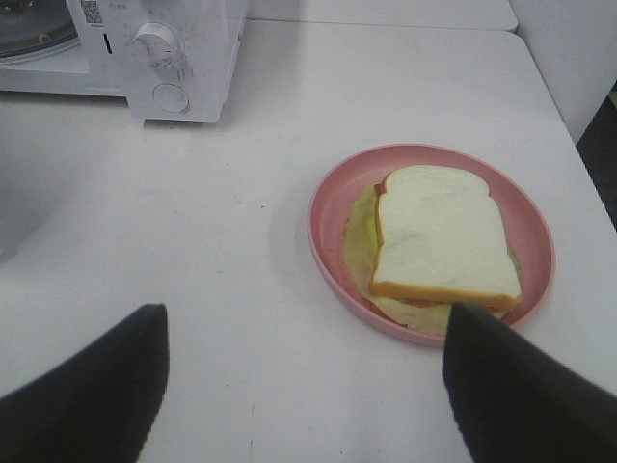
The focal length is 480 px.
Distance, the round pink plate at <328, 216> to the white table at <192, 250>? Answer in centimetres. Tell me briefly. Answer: approx 12.6 cm
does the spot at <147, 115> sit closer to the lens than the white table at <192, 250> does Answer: No.
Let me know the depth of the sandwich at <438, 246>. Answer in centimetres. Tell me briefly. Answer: Roughly 37.5 cm from the viewpoint.
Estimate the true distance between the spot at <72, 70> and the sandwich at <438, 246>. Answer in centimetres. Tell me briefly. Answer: Around 39.5 cm.
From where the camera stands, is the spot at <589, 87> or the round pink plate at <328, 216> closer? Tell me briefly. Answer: The round pink plate at <328, 216> is closer.
